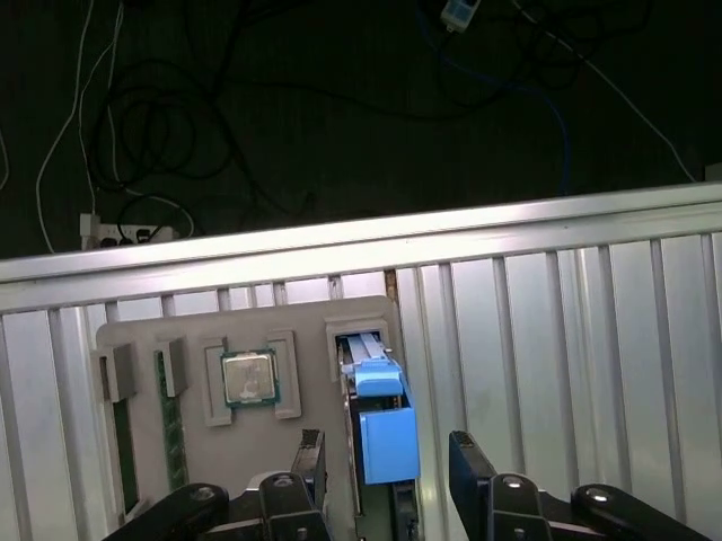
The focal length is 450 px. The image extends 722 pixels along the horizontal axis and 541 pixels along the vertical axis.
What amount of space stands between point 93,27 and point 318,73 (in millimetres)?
586

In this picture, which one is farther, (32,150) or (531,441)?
(32,150)

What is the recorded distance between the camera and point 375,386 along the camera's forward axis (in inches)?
6.30

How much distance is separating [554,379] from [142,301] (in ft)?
0.993

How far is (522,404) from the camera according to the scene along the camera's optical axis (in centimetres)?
32.7

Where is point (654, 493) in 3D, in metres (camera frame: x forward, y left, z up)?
(0.332, -0.221, -0.163)

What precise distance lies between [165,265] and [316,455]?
0.230 metres

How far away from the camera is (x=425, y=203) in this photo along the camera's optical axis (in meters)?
1.148

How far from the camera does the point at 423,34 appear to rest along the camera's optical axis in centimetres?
113.6

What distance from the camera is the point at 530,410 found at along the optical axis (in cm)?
32.7

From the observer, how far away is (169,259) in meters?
0.313

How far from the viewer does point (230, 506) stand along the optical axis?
107 mm

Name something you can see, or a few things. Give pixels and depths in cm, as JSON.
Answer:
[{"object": "disk", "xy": [379, 422], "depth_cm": 16.2}, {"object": "grey holder tray", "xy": [146, 339], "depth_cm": 30.6}, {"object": "processor chip", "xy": [247, 378], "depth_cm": 29.7}]

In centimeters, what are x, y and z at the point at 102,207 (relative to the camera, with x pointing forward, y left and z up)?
(112.7, 66.0, 17.5)

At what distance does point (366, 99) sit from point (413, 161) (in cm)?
19.9

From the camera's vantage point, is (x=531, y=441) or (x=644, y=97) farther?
(x=644, y=97)

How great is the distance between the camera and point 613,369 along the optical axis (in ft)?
1.080

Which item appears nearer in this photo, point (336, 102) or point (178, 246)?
point (178, 246)
